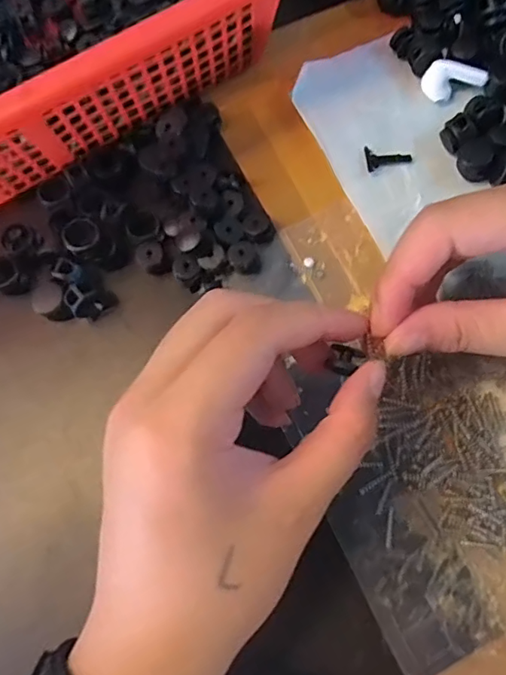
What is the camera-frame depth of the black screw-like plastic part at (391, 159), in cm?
26.9
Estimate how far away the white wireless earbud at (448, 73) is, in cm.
27.4
